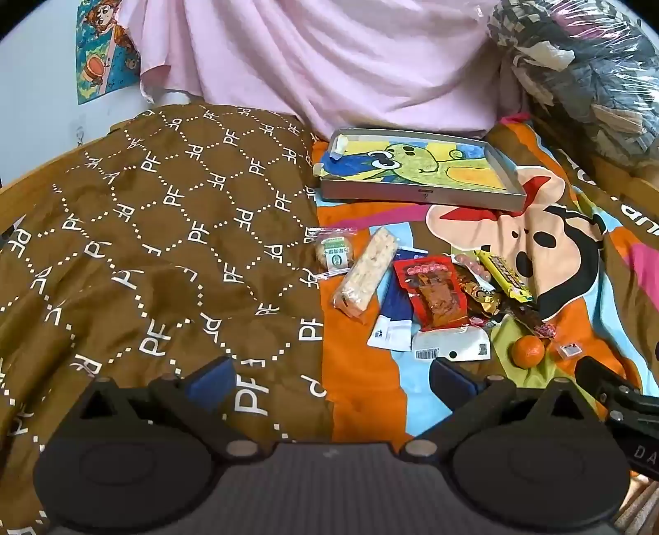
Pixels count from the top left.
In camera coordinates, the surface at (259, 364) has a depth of twenty-seven centimetres.
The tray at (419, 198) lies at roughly forty-five centimetres from the camera.
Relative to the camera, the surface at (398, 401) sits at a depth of twenty-three centimetres.
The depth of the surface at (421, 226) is forty-four centimetres.
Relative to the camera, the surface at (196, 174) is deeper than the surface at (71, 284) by nineteen centimetres.
